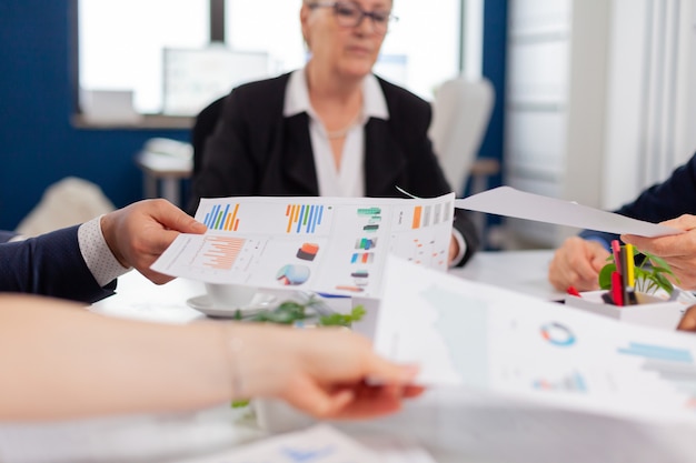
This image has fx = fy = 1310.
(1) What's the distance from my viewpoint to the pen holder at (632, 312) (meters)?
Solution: 1.414 m or so.
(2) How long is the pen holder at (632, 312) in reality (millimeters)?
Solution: Somewhere around 129 mm.
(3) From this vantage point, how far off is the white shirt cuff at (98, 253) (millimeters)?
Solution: Close to 1653 mm.
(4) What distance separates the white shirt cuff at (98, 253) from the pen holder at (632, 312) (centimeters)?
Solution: Roughly 66.9 cm.
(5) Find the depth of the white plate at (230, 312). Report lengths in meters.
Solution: Estimated at 1.617 m.
